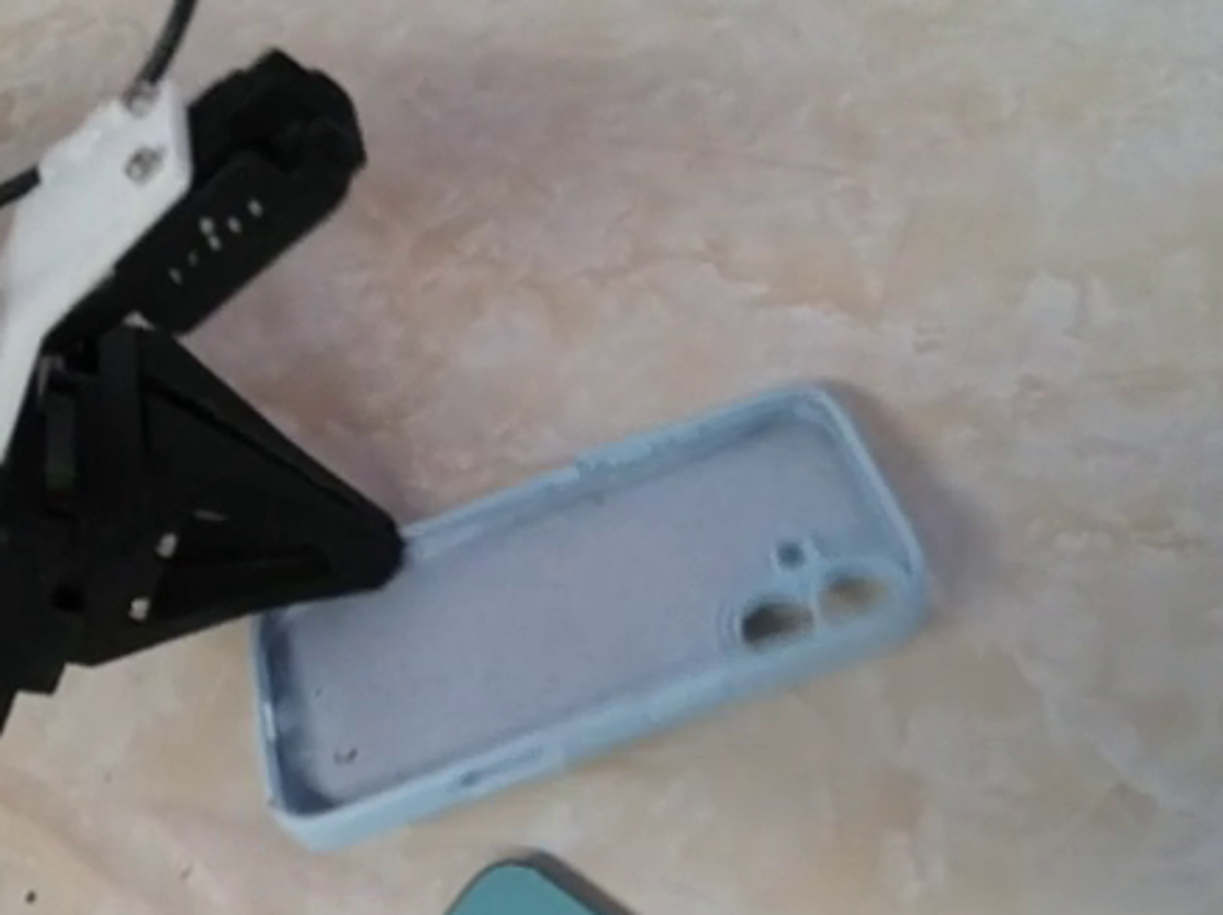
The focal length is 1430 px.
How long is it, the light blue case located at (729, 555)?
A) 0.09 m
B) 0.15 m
B
